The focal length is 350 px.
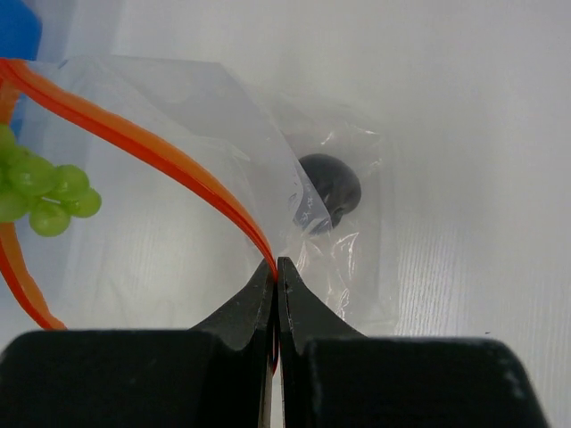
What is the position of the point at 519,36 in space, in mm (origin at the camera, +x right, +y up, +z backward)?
(207, 160, -305)

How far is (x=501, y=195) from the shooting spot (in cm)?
29.8

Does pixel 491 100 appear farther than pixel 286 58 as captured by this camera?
No

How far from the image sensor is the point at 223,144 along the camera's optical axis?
34.1 centimetres

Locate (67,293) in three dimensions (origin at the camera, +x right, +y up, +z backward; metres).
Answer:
(-0.226, -0.080, -0.359)

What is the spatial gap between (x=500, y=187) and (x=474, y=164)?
0.097 feet

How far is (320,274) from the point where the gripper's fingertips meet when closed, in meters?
0.175

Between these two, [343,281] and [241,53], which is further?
[241,53]

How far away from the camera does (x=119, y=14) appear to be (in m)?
0.372

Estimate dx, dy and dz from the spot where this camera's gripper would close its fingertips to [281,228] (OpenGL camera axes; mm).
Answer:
(0, 9, -176)

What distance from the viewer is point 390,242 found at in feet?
1.018

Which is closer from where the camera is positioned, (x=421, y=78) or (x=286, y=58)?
(x=421, y=78)

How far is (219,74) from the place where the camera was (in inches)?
13.72

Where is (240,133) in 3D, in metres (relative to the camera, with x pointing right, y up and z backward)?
(-0.044, 0.081, -0.339)

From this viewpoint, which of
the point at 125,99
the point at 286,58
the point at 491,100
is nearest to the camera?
the point at 491,100

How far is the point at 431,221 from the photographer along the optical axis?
1.004 feet

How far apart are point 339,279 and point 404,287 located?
57 mm

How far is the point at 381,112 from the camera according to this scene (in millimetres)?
320

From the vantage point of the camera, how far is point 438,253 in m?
0.303

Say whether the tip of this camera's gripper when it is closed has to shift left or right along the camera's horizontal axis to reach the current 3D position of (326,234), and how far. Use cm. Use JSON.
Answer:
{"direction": "right", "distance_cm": 4.1}

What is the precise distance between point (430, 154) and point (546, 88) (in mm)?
112

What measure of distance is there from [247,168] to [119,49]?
19.6cm

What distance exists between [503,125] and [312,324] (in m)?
0.306

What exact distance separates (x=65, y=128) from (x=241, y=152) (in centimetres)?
20.1

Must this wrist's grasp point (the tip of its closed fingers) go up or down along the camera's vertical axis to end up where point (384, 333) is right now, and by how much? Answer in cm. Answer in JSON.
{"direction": "down", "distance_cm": 8.2}

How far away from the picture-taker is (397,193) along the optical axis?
1.025 feet

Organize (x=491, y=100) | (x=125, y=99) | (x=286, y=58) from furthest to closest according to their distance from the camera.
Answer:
(x=125, y=99), (x=286, y=58), (x=491, y=100)
